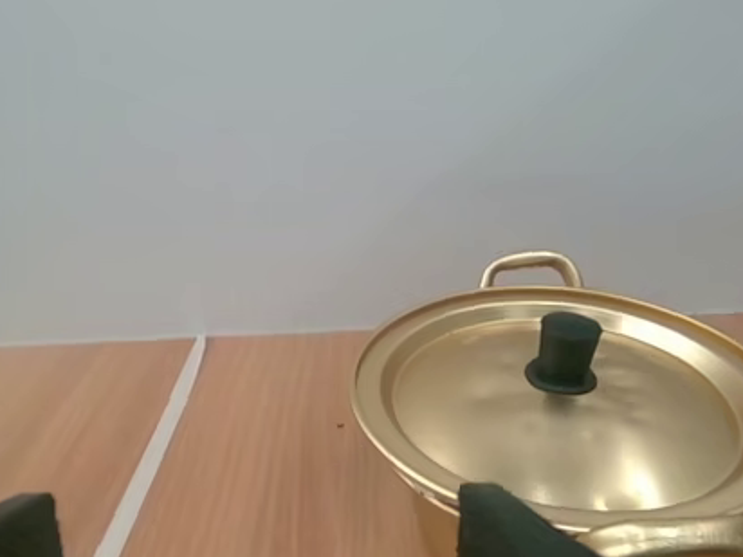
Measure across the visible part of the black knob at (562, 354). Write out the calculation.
True size: about 3.2 cm
Opposite edges: (559, 393), (567, 313)
Size in pixels = sqrt((567 - 559)^2 + (393 - 313)^2) = 80 px
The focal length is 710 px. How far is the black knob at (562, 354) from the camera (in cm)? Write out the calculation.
Distance from the camera = focal length * true size / size in pixels = 710 * 3.2 / 80 = 28.4 cm
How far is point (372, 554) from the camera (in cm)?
31.2
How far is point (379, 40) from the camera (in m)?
0.400
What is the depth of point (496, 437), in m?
0.256
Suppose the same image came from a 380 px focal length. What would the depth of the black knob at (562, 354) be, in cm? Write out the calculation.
Distance from the camera = focal length * true size / size in pixels = 380 * 3.2 / 80 = 15.2 cm
